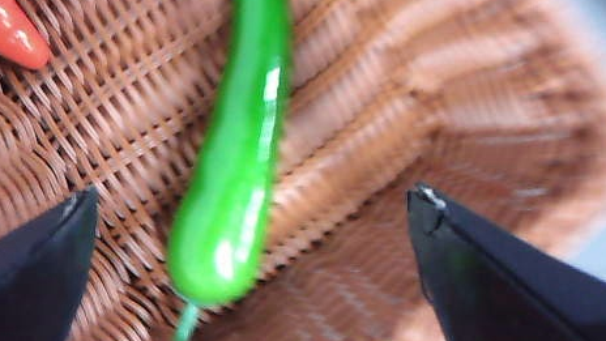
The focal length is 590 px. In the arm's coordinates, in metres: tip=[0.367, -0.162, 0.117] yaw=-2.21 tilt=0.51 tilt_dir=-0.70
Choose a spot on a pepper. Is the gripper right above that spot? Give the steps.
Pepper: pixel (235, 111)
Going straight down, the gripper lands at: (249, 195)
Error right in the image ≈ -0.004 m
Error up in the image ≈ 0.028 m
Image right, in the arm's axes = (cos(yaw), sin(yaw)) = (cos(-2.21), sin(-2.21)) = (-0.597, -0.803)
Image up, in the arm's axes = (-sin(yaw), cos(yaw)) = (0.803, -0.597)
Move = error right * image right + error up * image up = -0.004 * (-0.597, -0.803) + 0.028 * (0.803, -0.597) = (0.025, -0.014) m
New position = tip + move = (0.367, -0.162) + (0.025, -0.014) = (0.392, -0.176) m
Length of the move = sqrt(0.025^2 + (-0.014)^2) = 0.029 m
Lined up (within 0.02 m)? 0.029 >= 0.02, so no
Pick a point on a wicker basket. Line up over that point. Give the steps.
Wicker basket: pixel (442, 45)
Going straight down, the gripper lands at: (249, 195)
Error right in the image ≈ 0.071 m
Error up in the image ≈ 0.053 m
Image right, in the arm's axes = (cos(yaw), sin(yaw)) = (cos(-2.21), sin(-2.21)) = (-0.597, -0.803)
Image up, in the arm's axes = (-sin(yaw), cos(yaw)) = (0.803, -0.597)
Move = error right * image right + error up * image up = 0.071 * (-0.597, -0.803) + 0.053 * (0.803, -0.597) = (0.000, -0.089) m
New position = tip + move = (0.367, -0.162) + (0.000, -0.089) = (0.367, -0.251) m
Length of the move = sqrt(0.000^2 + (-0.089)^2) = 0.089 m
Lined up before the move (within 0.02 m)? 0.089 >= 0.02, so no
